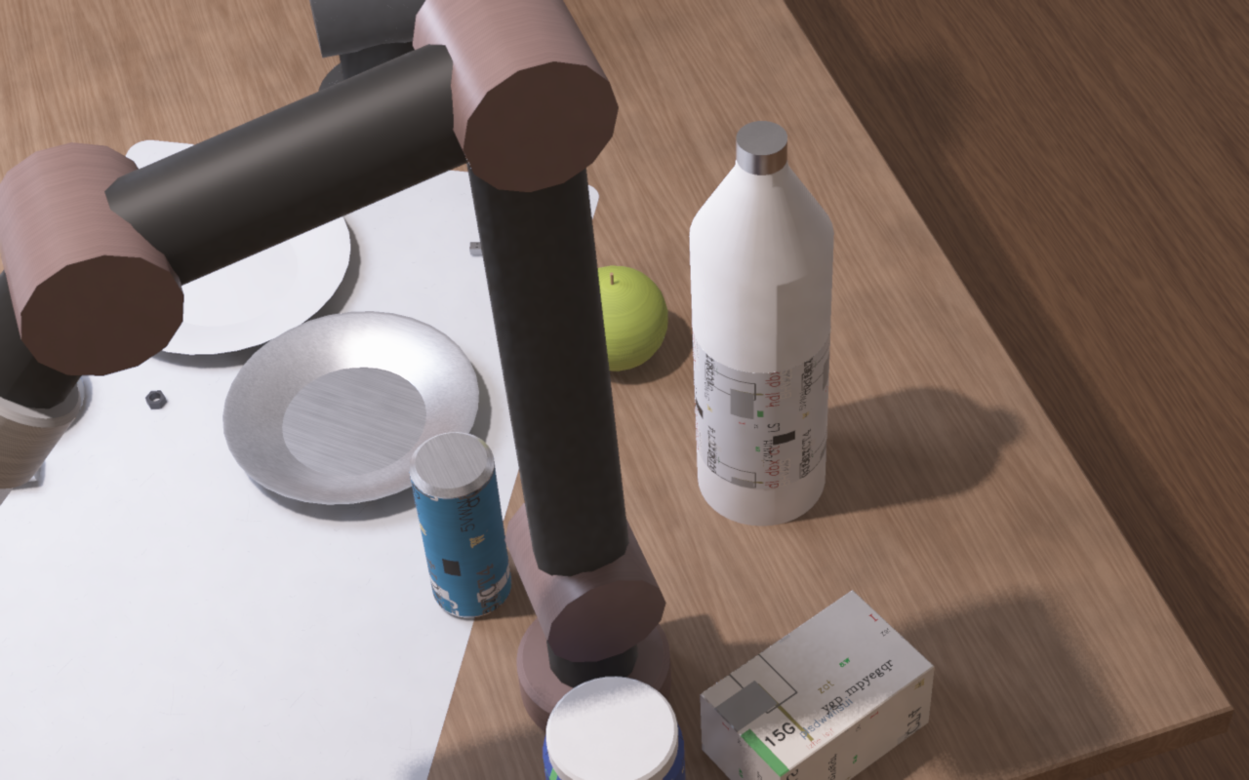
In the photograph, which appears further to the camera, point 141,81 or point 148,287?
point 141,81

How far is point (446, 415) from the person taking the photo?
1512 millimetres

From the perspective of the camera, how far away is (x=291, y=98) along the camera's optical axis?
1767 mm

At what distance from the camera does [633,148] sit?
1707 millimetres

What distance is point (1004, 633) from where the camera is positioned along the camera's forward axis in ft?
4.53

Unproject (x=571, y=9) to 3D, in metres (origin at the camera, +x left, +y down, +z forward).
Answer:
(0.046, -0.326, 1.828)

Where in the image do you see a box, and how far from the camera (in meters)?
(819, 700), 1.278 meters

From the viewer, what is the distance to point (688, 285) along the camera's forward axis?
160.3cm

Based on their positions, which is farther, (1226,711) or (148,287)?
(1226,711)

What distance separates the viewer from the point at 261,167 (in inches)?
37.71

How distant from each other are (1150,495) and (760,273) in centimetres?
127.8

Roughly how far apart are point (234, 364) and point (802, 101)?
509 millimetres

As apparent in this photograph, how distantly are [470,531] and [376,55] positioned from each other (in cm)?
47.9

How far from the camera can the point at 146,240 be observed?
958 mm

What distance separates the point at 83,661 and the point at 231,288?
0.34 metres

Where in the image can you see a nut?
[154,396]

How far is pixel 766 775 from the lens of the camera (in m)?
1.26

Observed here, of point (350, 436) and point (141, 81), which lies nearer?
point (350, 436)

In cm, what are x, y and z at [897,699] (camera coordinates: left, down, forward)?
(-16.4, 18.6, 128.6)
